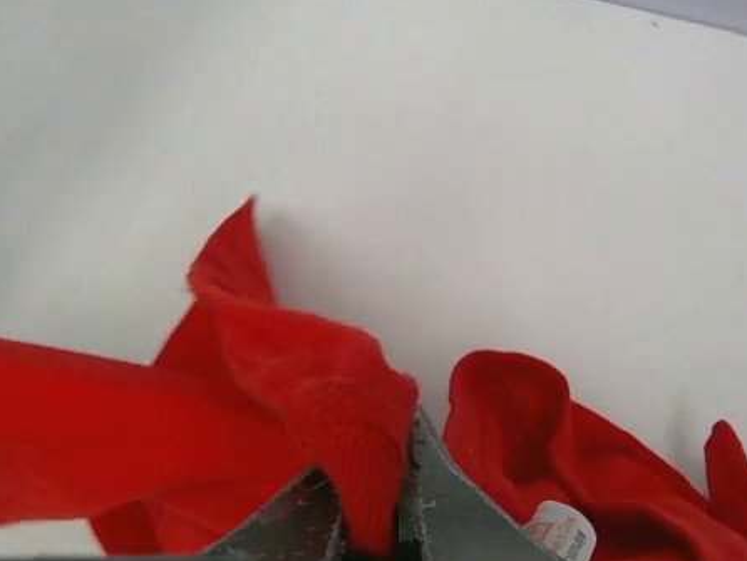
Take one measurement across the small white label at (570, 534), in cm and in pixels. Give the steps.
True span: about 2.9 cm
Opposite edges: (536, 512), (593, 550)
Apparent span = sqrt((593 - 536)^2 + (550 - 512)^2) = 69 px
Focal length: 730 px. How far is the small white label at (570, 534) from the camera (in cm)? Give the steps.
Distance = focal length * true span / apparent span = 730 * 2.9 / 69 = 30.7 cm
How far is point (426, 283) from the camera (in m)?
0.415
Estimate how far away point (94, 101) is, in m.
0.506
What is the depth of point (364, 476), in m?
0.102
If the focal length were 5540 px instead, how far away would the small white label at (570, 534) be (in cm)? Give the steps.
Distance = focal length * true span / apparent span = 5540 * 2.9 / 69 = 232.8 cm
